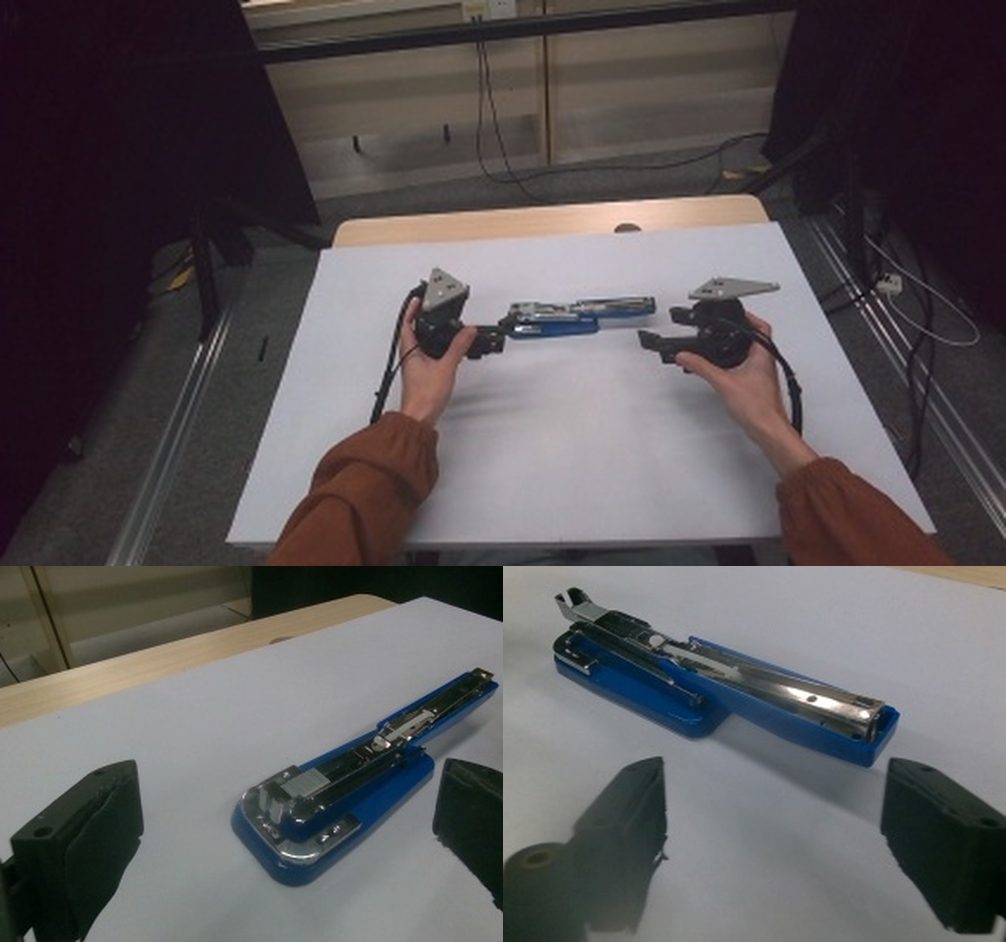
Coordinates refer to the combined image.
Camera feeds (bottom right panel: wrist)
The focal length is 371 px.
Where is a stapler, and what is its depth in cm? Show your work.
Pixel: (722, 691)
Opposite edges: (698, 736), (730, 650)
Span in pixels = √((730 - 698)² + (736 - 650)²) = 92 px
True span ≈ 4.5 cm
Depth = focal length × true span / span in pixels = 371 × 4.5 / 92 = 18.1 cm
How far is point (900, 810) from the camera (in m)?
0.089
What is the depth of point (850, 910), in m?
0.130
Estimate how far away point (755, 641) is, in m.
0.236
